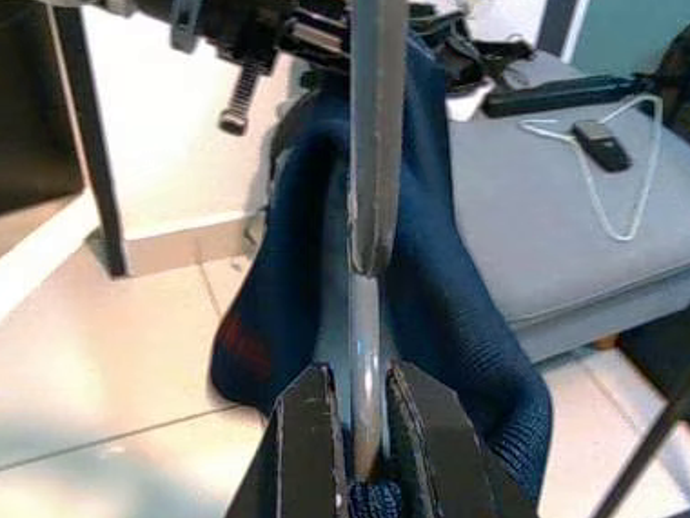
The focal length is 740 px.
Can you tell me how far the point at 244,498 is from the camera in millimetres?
79

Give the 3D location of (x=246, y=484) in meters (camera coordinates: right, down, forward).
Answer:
(-0.011, 0.026, 0.082)

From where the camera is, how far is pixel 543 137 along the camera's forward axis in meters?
1.061

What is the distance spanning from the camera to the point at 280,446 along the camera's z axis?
0.082m

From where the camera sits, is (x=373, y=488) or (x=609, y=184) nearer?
(x=373, y=488)

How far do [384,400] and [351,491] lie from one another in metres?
0.014

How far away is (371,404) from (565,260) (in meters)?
0.863

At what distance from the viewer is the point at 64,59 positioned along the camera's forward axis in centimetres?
104.7

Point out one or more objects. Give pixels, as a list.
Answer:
- hook (376, 42)

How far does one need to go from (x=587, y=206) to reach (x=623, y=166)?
96mm

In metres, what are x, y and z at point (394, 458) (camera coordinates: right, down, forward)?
(0.006, 0.024, 0.088)

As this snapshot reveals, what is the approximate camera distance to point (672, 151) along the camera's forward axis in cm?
106.1

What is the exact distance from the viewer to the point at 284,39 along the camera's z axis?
0.305m

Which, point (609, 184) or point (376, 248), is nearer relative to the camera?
point (376, 248)

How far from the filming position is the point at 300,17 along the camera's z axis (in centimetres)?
30.1

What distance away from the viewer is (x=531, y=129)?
107.0 cm
